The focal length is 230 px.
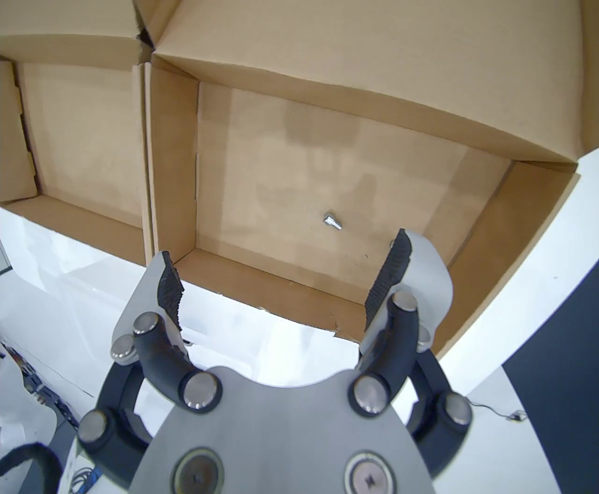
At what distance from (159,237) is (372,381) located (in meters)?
0.248

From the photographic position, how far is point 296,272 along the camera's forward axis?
0.947 feet

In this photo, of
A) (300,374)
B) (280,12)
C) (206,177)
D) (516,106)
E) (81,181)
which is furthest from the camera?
(300,374)

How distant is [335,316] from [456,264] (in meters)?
0.138

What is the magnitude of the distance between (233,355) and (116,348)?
384 millimetres

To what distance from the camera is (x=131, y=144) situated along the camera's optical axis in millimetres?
275

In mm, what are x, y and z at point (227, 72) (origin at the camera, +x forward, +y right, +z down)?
(169, -44, -129)

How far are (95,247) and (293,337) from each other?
29.7cm

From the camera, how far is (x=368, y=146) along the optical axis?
0.205 meters

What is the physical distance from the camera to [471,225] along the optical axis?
206 mm

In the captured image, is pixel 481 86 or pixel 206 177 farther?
pixel 206 177

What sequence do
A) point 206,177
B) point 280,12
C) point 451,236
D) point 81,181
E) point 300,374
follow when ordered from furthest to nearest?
point 300,374 > point 81,181 > point 206,177 > point 451,236 > point 280,12

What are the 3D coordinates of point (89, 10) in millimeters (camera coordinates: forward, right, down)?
(164, -161, -190)

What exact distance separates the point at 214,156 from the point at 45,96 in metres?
0.263

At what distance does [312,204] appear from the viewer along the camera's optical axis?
9.68 inches

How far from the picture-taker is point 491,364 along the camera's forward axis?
0.883 feet

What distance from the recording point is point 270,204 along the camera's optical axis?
10.24 inches

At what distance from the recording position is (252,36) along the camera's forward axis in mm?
145

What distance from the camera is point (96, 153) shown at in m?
0.296

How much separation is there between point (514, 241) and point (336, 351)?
267 mm

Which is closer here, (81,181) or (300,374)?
(81,181)

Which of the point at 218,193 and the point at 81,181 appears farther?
the point at 81,181

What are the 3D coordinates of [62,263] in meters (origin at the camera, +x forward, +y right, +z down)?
(0.442, -0.450, 0.051)
